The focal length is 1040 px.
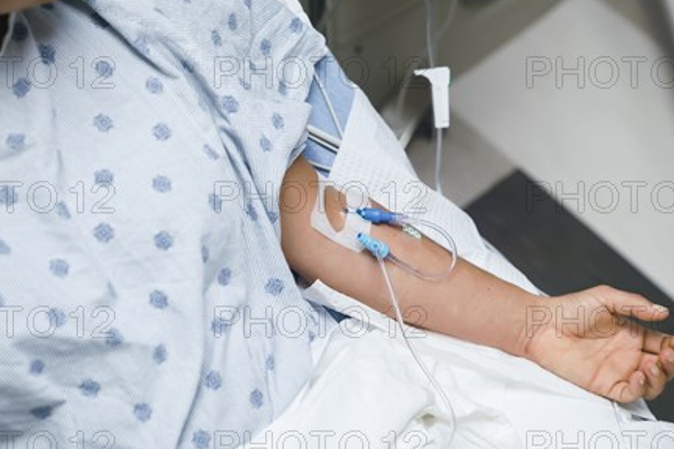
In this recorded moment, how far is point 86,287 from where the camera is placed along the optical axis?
103 centimetres

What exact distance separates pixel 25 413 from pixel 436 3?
122 centimetres

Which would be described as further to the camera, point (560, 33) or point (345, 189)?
point (560, 33)

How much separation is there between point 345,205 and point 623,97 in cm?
108

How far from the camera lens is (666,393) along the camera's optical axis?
172cm

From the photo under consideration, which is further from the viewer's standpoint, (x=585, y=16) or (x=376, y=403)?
(x=585, y=16)

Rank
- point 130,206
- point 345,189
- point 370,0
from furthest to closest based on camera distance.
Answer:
point 370,0 > point 345,189 > point 130,206

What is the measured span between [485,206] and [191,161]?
37.8 inches

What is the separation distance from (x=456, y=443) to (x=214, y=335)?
284 millimetres

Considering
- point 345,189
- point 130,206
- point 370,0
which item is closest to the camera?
point 130,206

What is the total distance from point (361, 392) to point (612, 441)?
0.28 metres

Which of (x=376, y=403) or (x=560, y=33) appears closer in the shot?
(x=376, y=403)

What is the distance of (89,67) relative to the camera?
111cm

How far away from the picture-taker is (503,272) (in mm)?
1300

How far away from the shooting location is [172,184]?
1.08 metres

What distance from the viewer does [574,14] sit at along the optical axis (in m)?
2.26

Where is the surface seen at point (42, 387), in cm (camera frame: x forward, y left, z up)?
(101, 28, -16)

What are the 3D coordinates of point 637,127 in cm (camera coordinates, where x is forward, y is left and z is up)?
(209, -61, 20)

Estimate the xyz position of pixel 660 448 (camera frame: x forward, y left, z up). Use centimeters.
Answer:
(113, -35, -25)

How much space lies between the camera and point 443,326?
1.22 metres

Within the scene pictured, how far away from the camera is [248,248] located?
3.77 feet

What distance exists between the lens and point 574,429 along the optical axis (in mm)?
1132

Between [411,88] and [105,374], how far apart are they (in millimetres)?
1129
